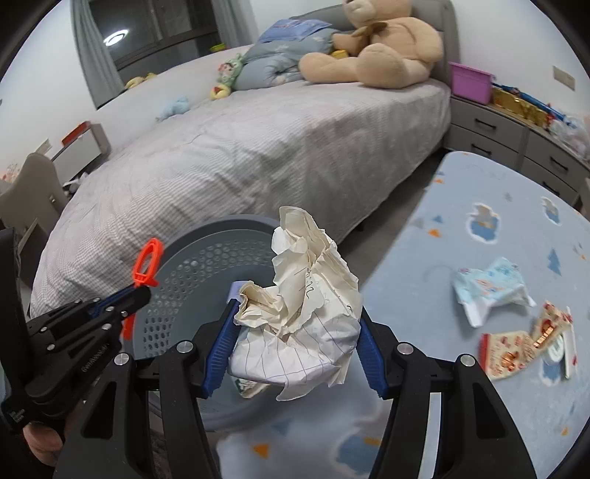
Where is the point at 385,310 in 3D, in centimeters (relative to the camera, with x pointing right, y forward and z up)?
(8.7, 20.1, -6.1)

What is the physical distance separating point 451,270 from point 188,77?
1940mm

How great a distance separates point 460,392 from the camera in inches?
1.83

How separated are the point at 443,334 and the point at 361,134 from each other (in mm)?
539

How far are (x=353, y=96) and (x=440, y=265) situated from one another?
58.7 centimetres

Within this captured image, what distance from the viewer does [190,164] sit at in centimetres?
39.3

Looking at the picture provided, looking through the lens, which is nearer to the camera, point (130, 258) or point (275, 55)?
point (130, 258)

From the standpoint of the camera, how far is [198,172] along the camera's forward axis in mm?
374

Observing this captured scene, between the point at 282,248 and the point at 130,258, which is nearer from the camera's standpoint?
the point at 282,248

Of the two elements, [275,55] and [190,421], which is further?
[275,55]

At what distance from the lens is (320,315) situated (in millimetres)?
94

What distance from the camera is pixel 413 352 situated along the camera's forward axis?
6.9 centimetres

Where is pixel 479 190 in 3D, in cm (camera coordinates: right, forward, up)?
(31.6, 28.4, 9.7)

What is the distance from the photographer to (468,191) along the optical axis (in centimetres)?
28.7

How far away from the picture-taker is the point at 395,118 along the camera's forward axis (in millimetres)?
596

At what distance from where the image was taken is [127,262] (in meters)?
0.321

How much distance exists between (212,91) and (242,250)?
5.057 ft

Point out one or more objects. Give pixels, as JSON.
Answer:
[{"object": "blue cloth", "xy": [492, 344]}]
